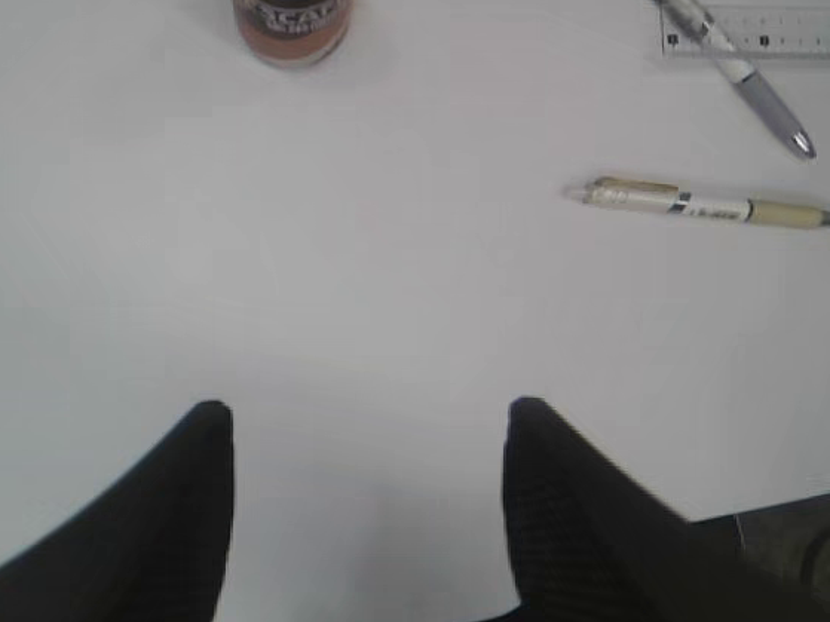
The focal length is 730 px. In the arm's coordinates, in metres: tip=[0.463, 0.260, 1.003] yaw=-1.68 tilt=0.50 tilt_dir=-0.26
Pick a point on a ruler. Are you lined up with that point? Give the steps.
Ruler: at (771, 30)
Spot straight below the gripper: (320, 383)
Offset right in the image: about 0.235 m
Offset up in the image: about 0.187 m
Image right, in the arm's axes = (cos(yaw), sin(yaw)) = (cos(-1.68), sin(-1.68)) = (-0.109, -0.994)
Image up, in the arm's axes = (-sin(yaw), cos(yaw)) = (0.994, -0.109)
Move = offset right * image right + offset up * image up = 0.235 * (-0.109, -0.994) + 0.187 * (0.994, -0.109) = (0.160, -0.254) m
Target = tip + move = (0.463, 0.260) + (0.160, -0.254) = (0.623, 0.006) m
Length of the move = sqrt(0.160^2 + (-0.254)^2) = 0.300 m
Lined up (within 0.02 m)? 0.300 >= 0.02, so no
